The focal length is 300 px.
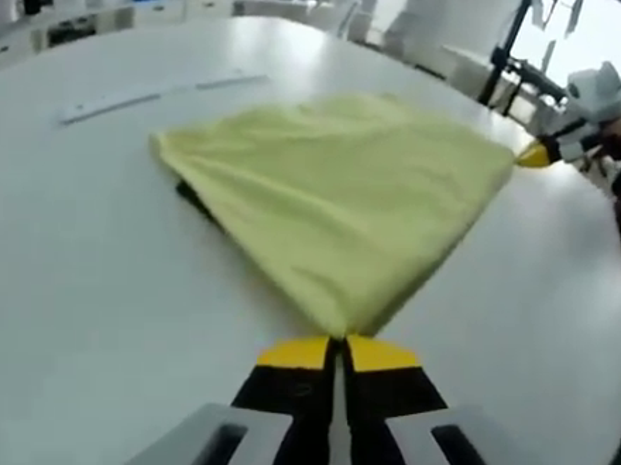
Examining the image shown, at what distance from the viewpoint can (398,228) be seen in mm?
197

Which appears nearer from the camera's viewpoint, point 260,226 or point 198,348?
point 198,348

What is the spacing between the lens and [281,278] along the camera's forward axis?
0.15 meters

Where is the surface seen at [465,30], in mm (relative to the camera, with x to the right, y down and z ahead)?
(2354, -3132, 3404)

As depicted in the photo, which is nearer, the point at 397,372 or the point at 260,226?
the point at 397,372

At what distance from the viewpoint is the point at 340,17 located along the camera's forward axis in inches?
79.13

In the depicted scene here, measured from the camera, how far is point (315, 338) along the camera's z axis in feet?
0.37

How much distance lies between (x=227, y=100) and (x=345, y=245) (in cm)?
23.3

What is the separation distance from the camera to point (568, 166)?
43.4 cm

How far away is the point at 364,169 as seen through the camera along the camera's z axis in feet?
0.79

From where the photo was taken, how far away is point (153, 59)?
38.4cm

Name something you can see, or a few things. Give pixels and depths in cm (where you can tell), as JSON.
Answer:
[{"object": "thin strip", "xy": [126, 103], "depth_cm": 27.0}, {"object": "white table", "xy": [43, 288]}, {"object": "pale yellow garment", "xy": [346, 196], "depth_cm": 21.4}]

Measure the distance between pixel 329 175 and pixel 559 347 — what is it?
0.729ft

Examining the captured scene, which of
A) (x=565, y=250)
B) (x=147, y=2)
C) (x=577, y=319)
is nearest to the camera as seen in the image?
(x=577, y=319)

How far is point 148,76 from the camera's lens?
0.33 m

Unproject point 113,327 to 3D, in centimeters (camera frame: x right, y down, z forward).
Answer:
(-9.7, 4.8, 11.9)

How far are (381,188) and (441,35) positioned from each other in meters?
5.08

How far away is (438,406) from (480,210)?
222mm
